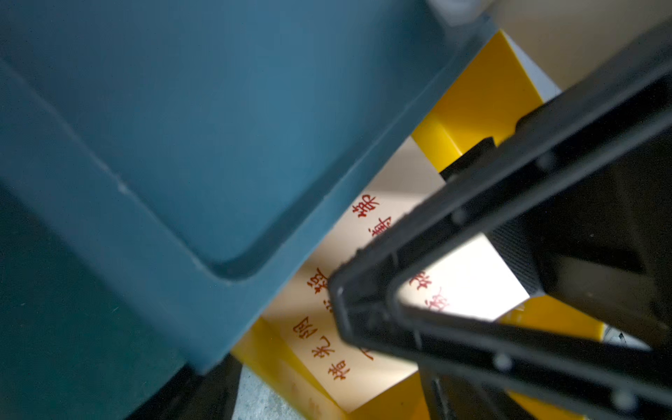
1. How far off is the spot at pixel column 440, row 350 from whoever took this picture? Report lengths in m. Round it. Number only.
0.07
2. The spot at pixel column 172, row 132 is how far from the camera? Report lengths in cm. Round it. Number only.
4
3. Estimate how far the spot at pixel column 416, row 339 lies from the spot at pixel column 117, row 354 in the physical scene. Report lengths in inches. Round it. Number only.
10
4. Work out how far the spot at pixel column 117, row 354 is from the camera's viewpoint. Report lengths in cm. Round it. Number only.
20
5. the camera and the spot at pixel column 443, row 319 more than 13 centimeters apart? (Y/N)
N
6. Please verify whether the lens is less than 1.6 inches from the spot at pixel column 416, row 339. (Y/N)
N
